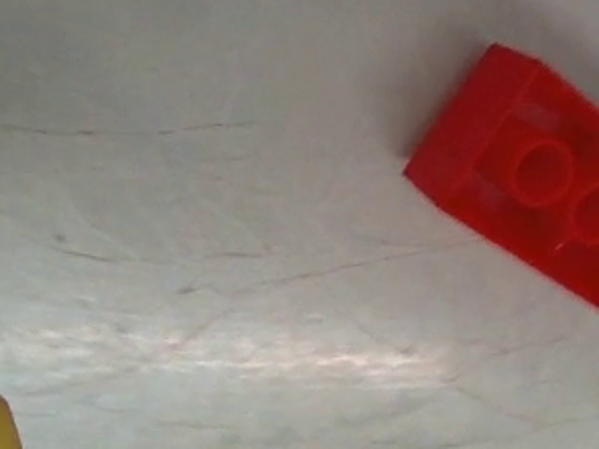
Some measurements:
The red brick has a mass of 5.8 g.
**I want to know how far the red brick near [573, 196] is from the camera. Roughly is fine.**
14 cm

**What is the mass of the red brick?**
5.8 g

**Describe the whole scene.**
A pale grey surface with thin dark streaks and a bright patch of reflected light fills most of the view. A red toy brick lies at the right with its hollow side up, partly cut off by the edge of the photo. A bit of something yellow shows at the lower left edge.

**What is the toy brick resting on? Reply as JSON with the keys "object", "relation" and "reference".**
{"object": "red toy brick", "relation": "on", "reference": "pale grey streaked surface"}

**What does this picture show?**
A red plastic toy brick lies with its hollow underside facing up on a pale, scratched or veined surface.

